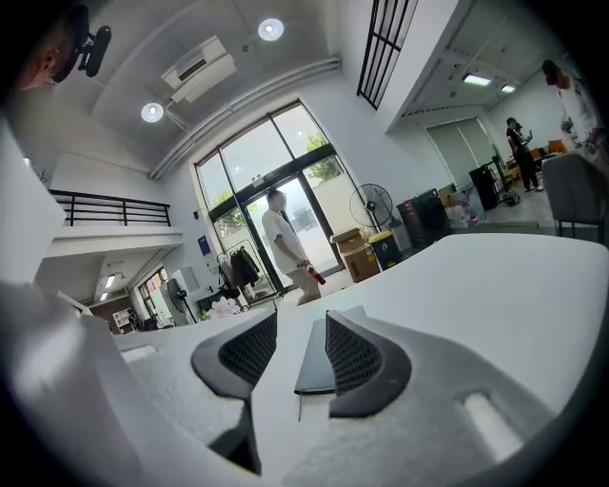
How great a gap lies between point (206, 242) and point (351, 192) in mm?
3593

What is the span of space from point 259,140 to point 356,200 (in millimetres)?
2872

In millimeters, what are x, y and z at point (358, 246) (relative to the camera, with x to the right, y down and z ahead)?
(1026, 119, 2462)

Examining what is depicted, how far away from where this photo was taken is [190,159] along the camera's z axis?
10.608 ft

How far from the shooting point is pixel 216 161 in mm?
3441

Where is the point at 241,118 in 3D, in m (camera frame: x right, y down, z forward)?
(-1.524, -3.133, 2.897)

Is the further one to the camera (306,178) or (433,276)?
(306,178)

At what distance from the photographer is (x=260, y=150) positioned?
3241mm

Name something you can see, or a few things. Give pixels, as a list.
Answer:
- notebook (317, 366)

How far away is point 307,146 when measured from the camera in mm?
3066

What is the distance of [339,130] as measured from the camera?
264.0cm

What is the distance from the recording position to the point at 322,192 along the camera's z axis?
10.024ft

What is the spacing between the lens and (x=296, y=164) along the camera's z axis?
10.071 ft

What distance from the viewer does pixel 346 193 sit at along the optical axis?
2965mm

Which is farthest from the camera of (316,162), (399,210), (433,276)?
(316,162)

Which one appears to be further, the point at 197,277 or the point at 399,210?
the point at 197,277

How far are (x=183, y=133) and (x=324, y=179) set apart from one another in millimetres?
4298

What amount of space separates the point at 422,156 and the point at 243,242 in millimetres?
4522
